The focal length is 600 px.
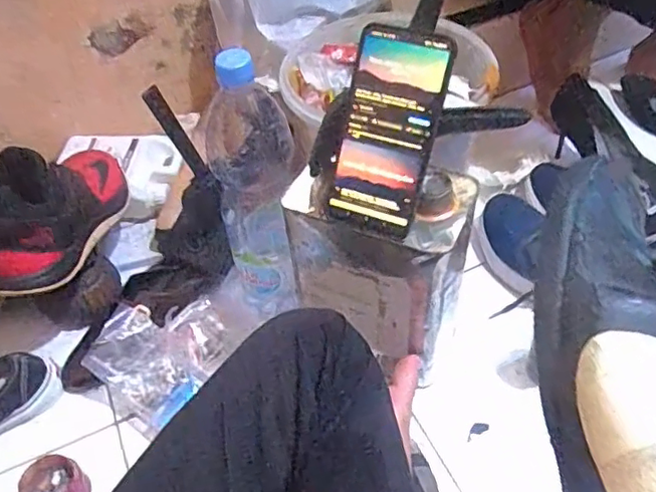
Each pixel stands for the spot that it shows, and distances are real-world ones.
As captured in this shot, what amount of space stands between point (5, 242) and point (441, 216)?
0.43 m

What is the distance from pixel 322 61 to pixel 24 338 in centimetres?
50.5

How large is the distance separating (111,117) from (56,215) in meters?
0.30

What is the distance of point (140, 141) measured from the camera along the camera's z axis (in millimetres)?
882

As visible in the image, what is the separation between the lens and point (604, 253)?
187 mm

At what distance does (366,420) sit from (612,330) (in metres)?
0.33

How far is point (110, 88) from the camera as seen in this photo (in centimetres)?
85.1

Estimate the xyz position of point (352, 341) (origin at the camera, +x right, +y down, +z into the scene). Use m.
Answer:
(0.020, 0.080, 0.497)

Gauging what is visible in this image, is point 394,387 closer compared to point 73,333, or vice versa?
point 394,387

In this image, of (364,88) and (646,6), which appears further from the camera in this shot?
(646,6)

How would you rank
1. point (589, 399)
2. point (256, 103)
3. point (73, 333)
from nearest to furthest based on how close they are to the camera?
point (589, 399) < point (256, 103) < point (73, 333)

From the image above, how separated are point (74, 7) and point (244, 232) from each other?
37.8 centimetres

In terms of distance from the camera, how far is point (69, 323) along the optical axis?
0.74m

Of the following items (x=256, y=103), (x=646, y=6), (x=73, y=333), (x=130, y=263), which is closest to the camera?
(x=256, y=103)

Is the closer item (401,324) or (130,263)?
(401,324)

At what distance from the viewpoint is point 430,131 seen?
0.49m

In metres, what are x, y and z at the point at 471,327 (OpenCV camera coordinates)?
(0.171, 0.097, 0.710)

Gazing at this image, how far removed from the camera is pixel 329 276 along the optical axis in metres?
0.59

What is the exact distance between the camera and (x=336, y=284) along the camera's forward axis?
0.59 metres

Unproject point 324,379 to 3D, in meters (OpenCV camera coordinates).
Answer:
(-0.002, 0.104, 0.468)

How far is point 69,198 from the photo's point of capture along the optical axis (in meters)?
0.66

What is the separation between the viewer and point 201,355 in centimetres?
68.4

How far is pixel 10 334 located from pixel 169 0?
49.2cm
